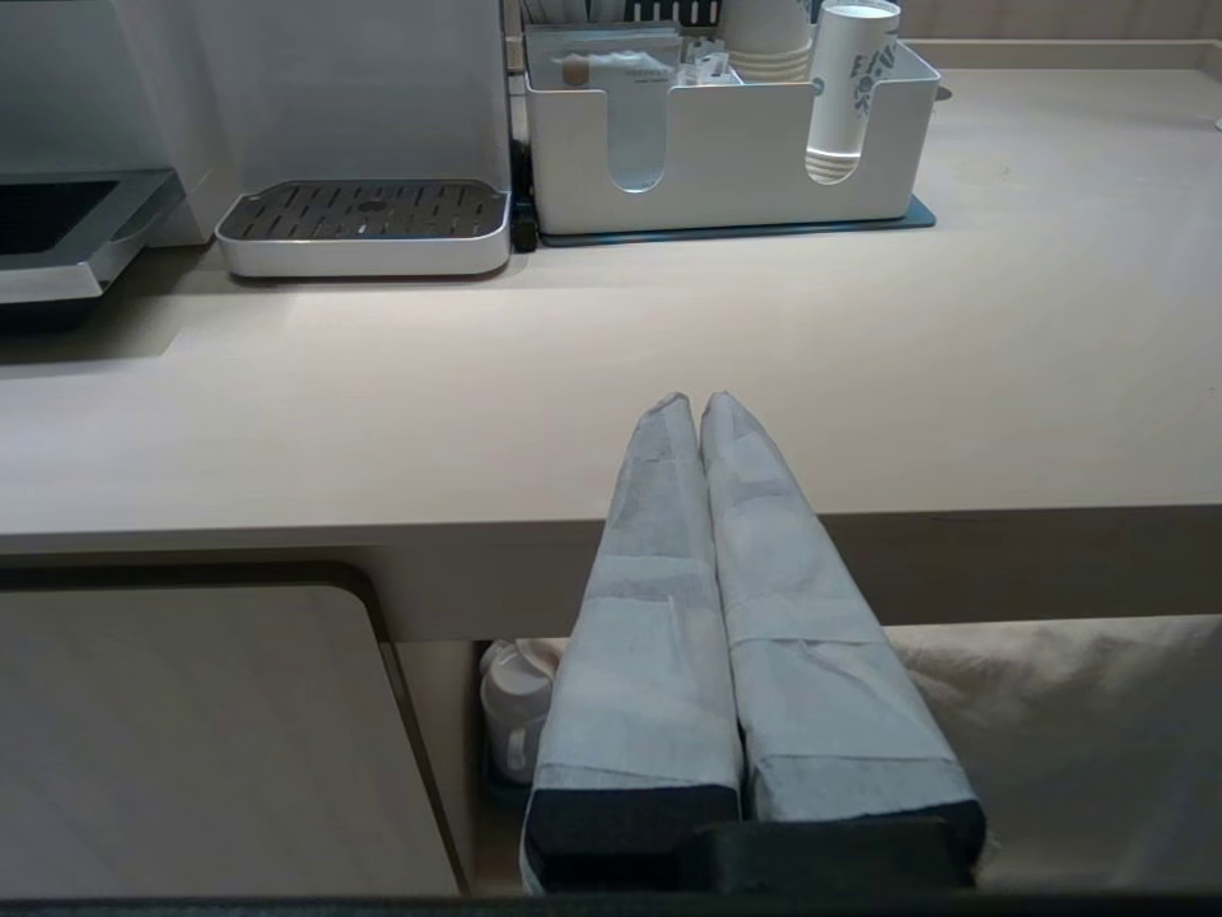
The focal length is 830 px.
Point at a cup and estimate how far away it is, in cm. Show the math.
Position in the image: (854, 55)
Edge pixels: (810, 70), (879, 80)
Apparent span = √((879 - 810)² + (80 - 70)²) = 70 px
Real span ≈ 4.7 cm
Depth = focal length × real span / apparent span = 830 × 4.7 / 70 = 55.7 cm
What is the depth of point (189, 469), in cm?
41.4
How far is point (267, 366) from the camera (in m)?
0.478
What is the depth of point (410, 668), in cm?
50.4
